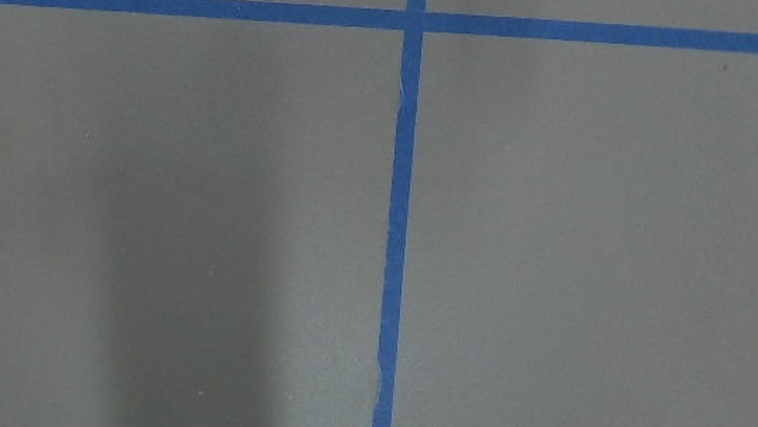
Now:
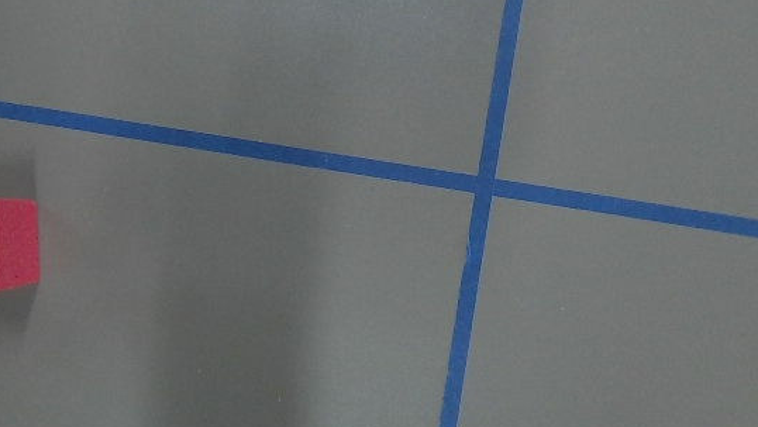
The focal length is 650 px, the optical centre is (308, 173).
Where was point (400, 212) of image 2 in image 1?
[325, 58]
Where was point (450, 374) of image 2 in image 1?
[392, 228]
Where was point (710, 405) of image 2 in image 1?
[671, 235]
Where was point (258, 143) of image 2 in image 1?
out of view
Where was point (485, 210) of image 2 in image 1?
[417, 48]
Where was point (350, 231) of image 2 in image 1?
[272, 85]
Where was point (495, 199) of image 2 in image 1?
[426, 35]
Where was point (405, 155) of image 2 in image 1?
out of view
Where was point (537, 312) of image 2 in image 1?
[480, 153]
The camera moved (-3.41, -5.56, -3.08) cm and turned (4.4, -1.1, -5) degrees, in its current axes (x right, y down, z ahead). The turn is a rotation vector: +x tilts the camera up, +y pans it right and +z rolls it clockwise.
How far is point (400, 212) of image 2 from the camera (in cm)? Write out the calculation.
In image 1: (325, 58)
Lens distortion: small
With the camera's turn undone = (325, 58) rotated by (-4.4, 1.1, 5) degrees = (345, 111)
Parallax in y = 111 - 212 = -101 px
Pixels from centre = 111 - 173 = -62 px
Depth = (focal length * move down - pixels from centre * move ahead) / parallax = (650 * (-5.56) - (-62) * (-3.08)) / (-101) = (-3614 - 190.96) / (-101) = -3804.96 / (-101) = 37.7 cm
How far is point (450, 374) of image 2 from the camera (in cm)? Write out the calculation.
In image 1: (392, 228)
Lens distortion: small
With the camera's turn undone = (392, 228) rotated by (-4.4, 1.1, 5) degrees = (398, 287)
Parallax in y = 287 - 374 = -87 px
Pixels from centre = 287 - 173 = 114 px
Depth = (focal length * move down - pixels from centre * move ahead) / parallax = (650 * (-5.56) - 114 * (-3.08)) / (-87) = (-3614 - (-351.12)) / (-87) = -3262.88 / (-87) = 37.5 cm
